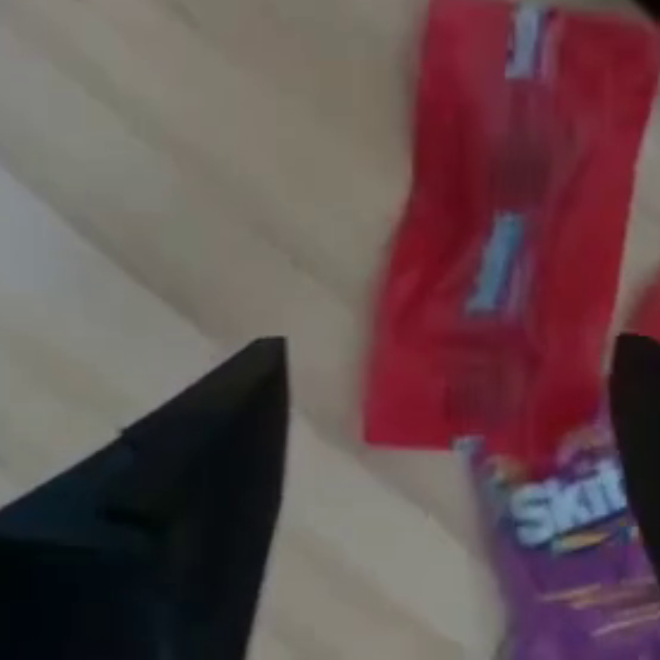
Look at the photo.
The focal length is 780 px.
**Question:** Should a rope on the purple packet located at [568, 549] be pulled rightwards to centre it in the frame?
**Answer:** no

**Question:** Cropping slivers off the image's upper edge, which object is lost sooner, the red candy packet located at [539, 75] or the purple packet located at [568, 549]?
**Answer:** the red candy packet

